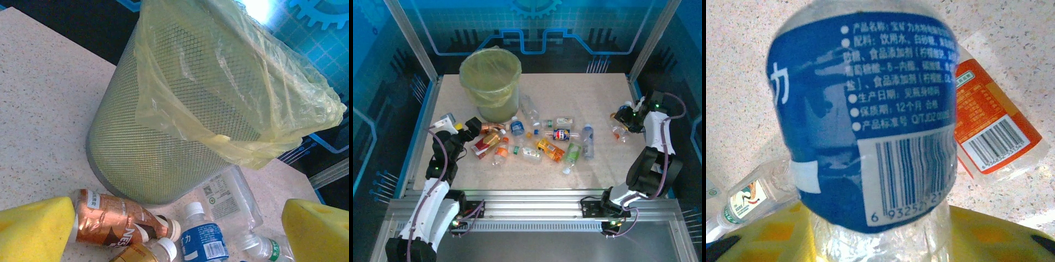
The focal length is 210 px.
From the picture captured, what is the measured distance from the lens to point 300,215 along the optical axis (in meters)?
0.081

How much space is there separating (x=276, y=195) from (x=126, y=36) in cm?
60.0

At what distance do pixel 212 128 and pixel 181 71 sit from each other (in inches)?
2.28

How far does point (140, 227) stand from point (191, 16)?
0.773 feet

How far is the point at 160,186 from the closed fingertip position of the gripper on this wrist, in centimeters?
20.3

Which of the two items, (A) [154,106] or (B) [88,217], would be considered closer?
(A) [154,106]

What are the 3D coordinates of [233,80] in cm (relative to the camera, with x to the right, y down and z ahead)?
(4.5, -3.9, 16.3)

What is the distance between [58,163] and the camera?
30.2 cm

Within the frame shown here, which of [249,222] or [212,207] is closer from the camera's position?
[249,222]

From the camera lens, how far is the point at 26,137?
299 millimetres

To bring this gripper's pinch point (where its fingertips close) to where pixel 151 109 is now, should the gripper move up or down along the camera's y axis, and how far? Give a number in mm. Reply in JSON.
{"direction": "up", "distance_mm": 53}

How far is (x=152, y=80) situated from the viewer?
0.176m

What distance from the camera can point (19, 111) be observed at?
317 mm

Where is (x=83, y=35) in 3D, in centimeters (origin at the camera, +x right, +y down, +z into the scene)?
(-21.9, -22.9, 50.6)

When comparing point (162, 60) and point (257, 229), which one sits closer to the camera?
point (162, 60)

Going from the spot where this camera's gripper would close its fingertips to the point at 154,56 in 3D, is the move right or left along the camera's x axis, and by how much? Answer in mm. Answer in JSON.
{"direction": "left", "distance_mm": 20}

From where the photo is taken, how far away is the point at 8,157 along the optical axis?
26.9cm

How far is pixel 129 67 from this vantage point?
233 millimetres

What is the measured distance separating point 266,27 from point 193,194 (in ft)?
1.378

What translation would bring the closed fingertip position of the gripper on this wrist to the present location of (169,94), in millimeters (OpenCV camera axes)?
(-5, -64, 81)

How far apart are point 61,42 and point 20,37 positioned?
3.28 inches

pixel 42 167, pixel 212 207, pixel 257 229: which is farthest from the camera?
pixel 257 229

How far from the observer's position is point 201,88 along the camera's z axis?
0.604ft

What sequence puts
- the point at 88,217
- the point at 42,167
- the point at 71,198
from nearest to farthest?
the point at 88,217 → the point at 71,198 → the point at 42,167

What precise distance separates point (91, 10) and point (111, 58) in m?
0.114

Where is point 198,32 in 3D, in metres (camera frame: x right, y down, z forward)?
(0.019, -0.076, 0.164)

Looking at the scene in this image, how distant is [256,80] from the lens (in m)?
0.153
